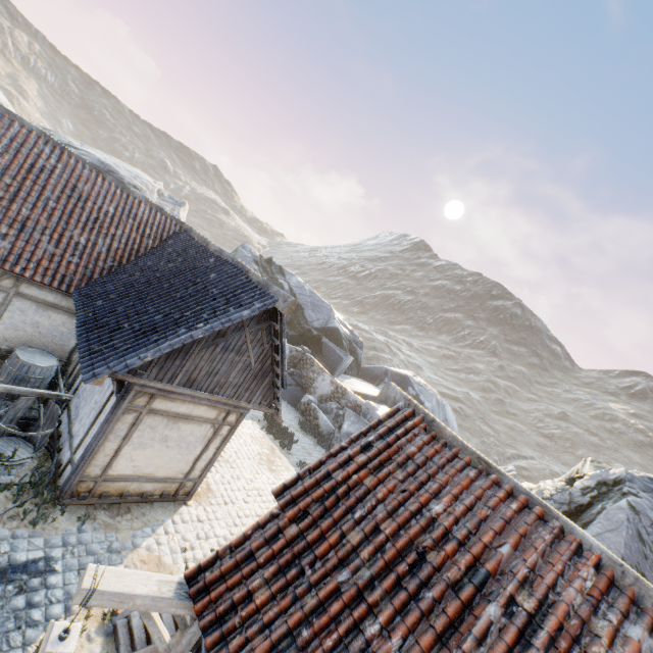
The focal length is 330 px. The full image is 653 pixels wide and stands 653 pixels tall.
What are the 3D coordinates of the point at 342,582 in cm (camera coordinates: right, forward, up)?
(17, 358, -281)

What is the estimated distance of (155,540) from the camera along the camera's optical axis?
23.7ft

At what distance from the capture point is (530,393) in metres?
69.2

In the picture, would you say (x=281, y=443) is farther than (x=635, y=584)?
Yes

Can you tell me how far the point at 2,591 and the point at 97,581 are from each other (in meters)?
3.63

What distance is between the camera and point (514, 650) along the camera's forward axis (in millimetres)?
3000

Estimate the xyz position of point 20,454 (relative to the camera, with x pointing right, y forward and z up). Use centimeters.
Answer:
(-666, 711, -279)

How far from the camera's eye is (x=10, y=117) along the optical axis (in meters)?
8.61

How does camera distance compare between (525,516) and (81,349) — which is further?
(81,349)

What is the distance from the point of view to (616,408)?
2825 inches

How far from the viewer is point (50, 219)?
8656 millimetres

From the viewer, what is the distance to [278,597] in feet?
11.5

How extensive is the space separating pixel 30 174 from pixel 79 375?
17.8 ft

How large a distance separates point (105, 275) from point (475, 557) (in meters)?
10.5

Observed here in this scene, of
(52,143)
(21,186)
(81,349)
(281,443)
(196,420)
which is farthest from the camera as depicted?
(281,443)

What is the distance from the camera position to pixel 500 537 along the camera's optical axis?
3.77 m

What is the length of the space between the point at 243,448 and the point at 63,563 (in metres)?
7.10

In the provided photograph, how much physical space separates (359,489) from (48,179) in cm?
1113

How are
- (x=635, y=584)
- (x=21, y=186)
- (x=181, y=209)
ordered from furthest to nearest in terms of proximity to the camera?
(x=181, y=209) → (x=21, y=186) → (x=635, y=584)

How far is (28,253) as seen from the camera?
8.06 meters

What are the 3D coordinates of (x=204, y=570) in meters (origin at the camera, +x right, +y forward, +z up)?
(-1.39, 3.73, -2.79)

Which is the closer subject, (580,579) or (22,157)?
(580,579)

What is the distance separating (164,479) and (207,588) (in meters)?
5.18
